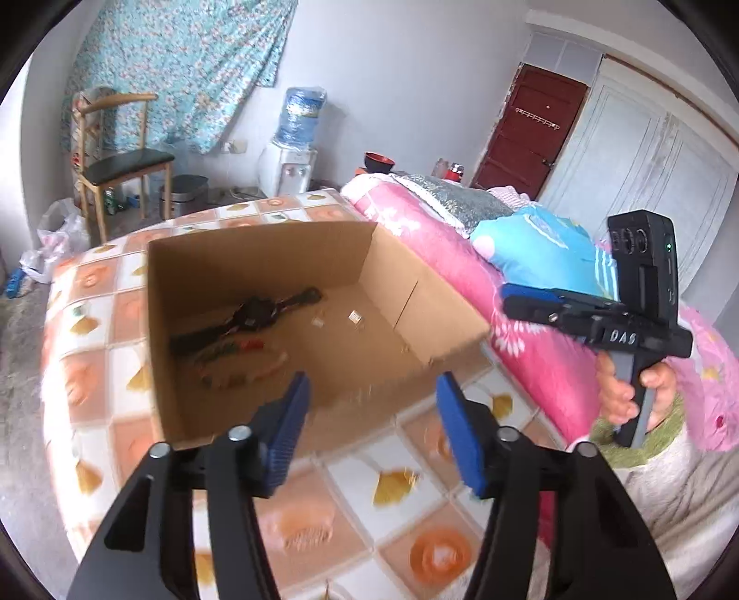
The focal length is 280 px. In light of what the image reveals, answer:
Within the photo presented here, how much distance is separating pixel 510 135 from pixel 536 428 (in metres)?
2.941

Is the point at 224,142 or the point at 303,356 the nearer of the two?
the point at 303,356

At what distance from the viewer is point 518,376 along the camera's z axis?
426mm

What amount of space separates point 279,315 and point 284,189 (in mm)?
1571

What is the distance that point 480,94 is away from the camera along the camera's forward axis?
6.398 ft

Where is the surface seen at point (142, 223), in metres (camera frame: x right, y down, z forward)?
(-1.193, -0.459, 1.077)

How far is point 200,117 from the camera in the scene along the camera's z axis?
3.747 feet

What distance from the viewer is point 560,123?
1.743 m

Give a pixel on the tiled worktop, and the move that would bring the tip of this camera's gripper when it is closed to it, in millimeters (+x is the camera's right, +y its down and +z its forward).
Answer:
(407, 480), offset (37, 133, 113)

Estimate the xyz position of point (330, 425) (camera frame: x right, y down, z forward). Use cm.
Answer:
(-2.9, 8.5, 19.6)

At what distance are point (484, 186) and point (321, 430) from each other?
3.105 meters

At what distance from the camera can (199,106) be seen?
108.4 cm

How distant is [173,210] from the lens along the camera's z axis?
1.083 meters

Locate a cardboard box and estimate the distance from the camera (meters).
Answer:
[258, 259], 0.313 meters

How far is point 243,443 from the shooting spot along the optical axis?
0.068 metres

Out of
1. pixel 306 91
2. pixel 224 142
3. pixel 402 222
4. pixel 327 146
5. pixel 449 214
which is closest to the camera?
pixel 402 222

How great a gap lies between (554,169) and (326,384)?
283.1 cm

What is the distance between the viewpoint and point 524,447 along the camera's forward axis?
2.56 inches

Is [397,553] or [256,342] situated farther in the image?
[256,342]
